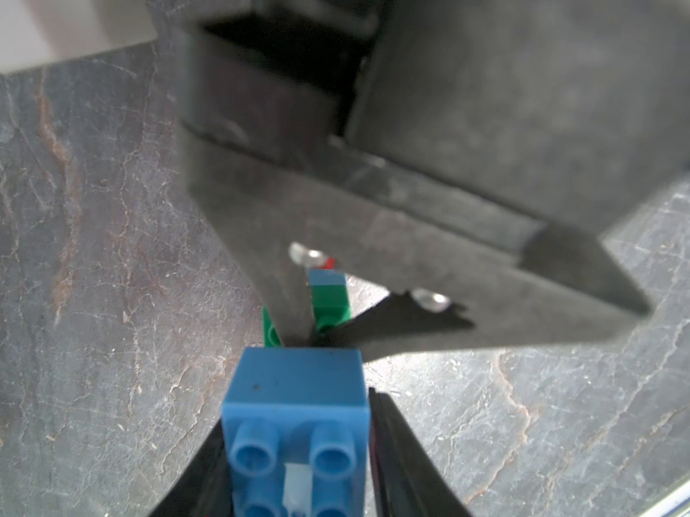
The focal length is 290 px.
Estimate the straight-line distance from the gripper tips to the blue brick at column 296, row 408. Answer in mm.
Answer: About 32 millimeters
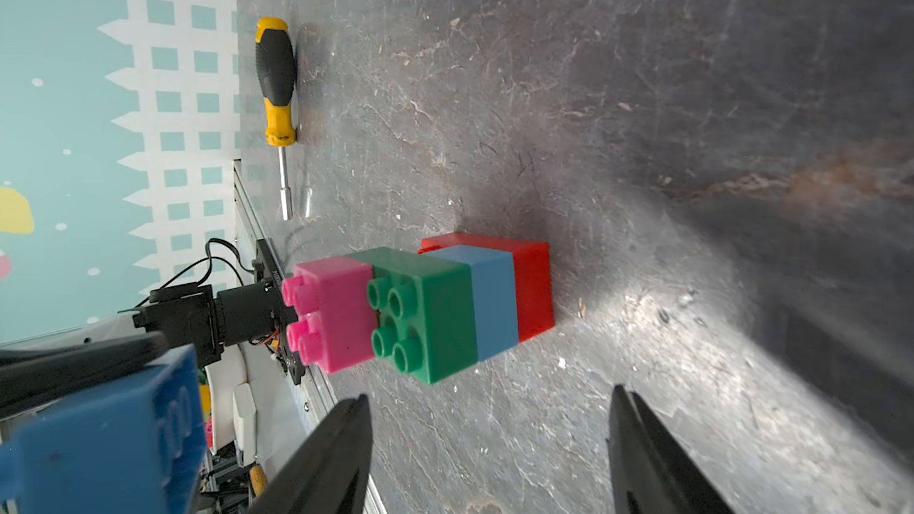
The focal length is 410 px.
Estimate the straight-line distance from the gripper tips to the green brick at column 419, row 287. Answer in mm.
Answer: About 42 millimeters
